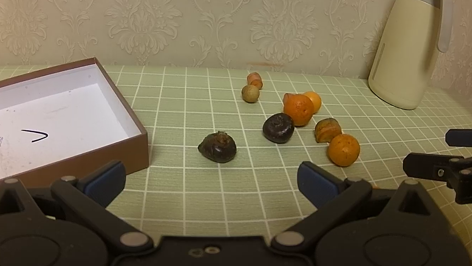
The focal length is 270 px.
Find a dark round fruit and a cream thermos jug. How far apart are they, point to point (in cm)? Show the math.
Dark round fruit: at (277, 128), depth ≈ 31.6 cm
Cream thermos jug: at (417, 32), depth ≈ 36.1 cm
Difference in the image plane ≈ 32.9 cm
Depth difference = 36.1 - 31.6 = 4.5 cm
Distance = sqrt(difference in the image plane^2 + depth difference^2) = sqrt(32.9^2 + 4.5^2) = 33.2 cm
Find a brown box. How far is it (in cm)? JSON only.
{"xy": [80, 99], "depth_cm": 36.0}
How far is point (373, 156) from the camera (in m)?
0.312
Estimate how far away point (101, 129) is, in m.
0.311
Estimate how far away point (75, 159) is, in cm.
20.7
